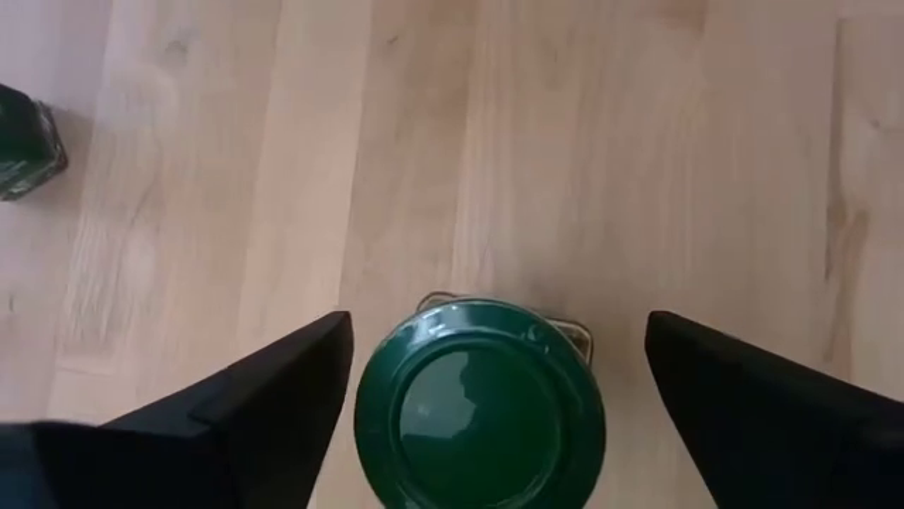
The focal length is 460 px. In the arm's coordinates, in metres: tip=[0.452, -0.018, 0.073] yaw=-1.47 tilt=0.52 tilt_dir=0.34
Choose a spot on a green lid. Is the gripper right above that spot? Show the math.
Green lid: at (482, 426)
Where the gripper would land: (498, 339)
Gap right in the image ≈ -0.001 m
Gap up in the image ≈ -0.014 m
Image right, in the arm's axes = (cos(yaw), sin(yaw)) = (cos(-1.47), sin(-1.47)) = (0.101, -0.995)
Image up, in the arm's axes = (-sin(yaw), cos(yaw)) = (0.995, 0.101)
Move = gap right × image right + gap up × image up = -0.001 × (0.101, -0.995) + (-0.014) × (0.995, 0.101) = (-0.014, 0.000) m
Goal = tip + move = (0.452, -0.018) + (-0.014, 0.000) = (0.438, -0.018) m
Length of the move = √((-0.014)² + 0.000²) = 0.014 m
Lined up (within 0.02 m)? 0.014 < 0.02, so yes
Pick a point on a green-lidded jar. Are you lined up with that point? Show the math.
Green-lidded jar: at (33, 154)
Where the gripper would land: (498, 339)
Gap right in the image ≈ -0.219 m
Gap up in the image ≈ 0.084 m
Image right, in the arm's axes = (cos(yaw), sin(yaw)) = (cos(-1.47), sin(-1.47)) = (0.101, -0.995)
Image up, in the arm's axes = (-sin(yaw), cos(yaw)) = (0.995, 0.101)
Move = gap right × image right + gap up × image up = -0.219 × (0.101, -0.995) + 0.084 × (0.995, 0.101) = (0.061, 0.226) m
Goal = tip + move = (0.452, -0.018) + (0.061, 0.226) = (0.513, 0.208) m
Length of the move = √(0.061² + 0.226²) = 0.234 m
Lined up (within 0.02 m)? 0.234 ≥ 0.02, so no
